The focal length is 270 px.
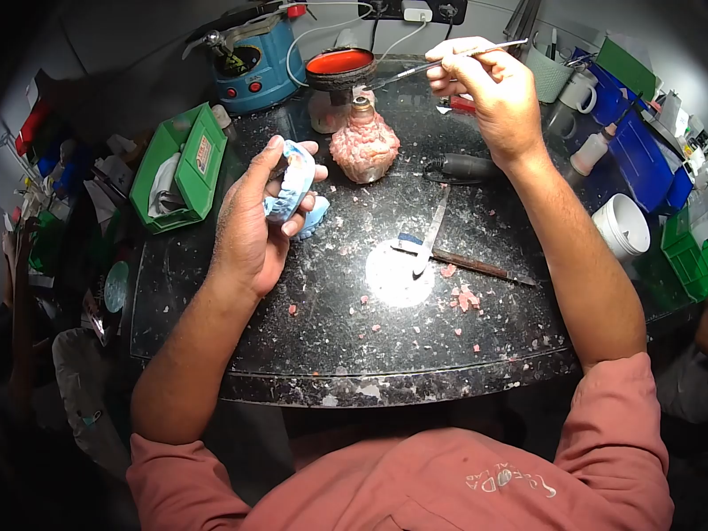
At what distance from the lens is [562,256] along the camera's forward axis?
194 millimetres

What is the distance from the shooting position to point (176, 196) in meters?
0.29

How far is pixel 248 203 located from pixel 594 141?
468 millimetres

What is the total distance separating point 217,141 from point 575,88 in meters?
0.69

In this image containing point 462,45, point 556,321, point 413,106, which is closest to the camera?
point 462,45

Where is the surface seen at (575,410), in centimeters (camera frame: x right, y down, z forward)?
(22.2, 15.1, 17.9)

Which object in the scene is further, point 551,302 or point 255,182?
point 551,302

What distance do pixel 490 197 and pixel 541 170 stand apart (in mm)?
139

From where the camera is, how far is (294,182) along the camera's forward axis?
0.658 feet

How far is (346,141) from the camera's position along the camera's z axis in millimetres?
277

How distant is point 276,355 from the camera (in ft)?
0.88

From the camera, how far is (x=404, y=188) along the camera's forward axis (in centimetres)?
32.4

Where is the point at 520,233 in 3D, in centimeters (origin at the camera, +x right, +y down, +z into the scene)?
(20.7, -4.2, 29.3)

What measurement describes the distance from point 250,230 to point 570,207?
26.3 cm

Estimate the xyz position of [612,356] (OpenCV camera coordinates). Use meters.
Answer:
(0.250, 0.091, 0.164)

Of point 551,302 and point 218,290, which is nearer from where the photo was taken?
point 218,290

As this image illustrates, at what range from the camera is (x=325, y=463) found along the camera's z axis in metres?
0.27

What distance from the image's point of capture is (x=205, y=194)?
1.083ft

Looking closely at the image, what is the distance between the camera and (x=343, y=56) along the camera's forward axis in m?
0.24

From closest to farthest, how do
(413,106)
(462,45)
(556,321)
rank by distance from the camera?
1. (462,45)
2. (556,321)
3. (413,106)

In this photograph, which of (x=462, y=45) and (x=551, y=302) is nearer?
(x=462, y=45)

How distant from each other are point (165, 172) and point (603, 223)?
2.009 ft

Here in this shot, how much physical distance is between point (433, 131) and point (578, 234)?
26.2cm
